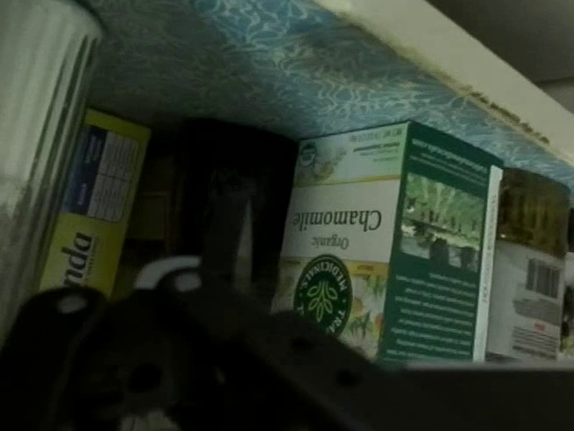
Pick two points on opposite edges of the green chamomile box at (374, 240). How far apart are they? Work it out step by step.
Physical size ~ 10.2 cm
Edge pixels: (285, 232), (493, 251)
Size in the image = sqrt((493 - 285)**2 + (251 - 232)**2) = 209 px
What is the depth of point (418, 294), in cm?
27.8
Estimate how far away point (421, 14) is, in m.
0.224
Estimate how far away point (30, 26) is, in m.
0.208
